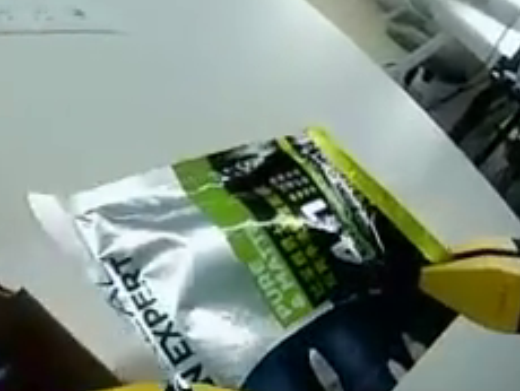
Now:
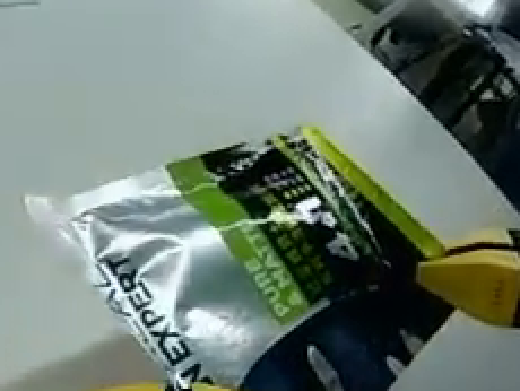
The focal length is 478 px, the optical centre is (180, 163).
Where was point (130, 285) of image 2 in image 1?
moved
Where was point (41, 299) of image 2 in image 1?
hidden
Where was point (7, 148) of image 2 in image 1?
[100, 155]
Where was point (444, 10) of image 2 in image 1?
[474, 50]
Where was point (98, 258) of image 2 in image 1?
moved
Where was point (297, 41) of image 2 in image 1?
[340, 78]
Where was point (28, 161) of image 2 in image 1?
[118, 168]
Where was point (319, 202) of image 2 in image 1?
moved
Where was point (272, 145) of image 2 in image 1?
moved
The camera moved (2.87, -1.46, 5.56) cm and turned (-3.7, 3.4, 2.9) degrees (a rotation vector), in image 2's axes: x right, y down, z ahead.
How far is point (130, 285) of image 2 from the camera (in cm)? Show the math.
In image 1: it moved, so can't triangulate
Estimated depth ≈ 13.5 cm
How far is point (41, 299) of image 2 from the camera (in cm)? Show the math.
In image 1: hidden, so can't triangulate
Estimated depth ≈ 22.8 cm
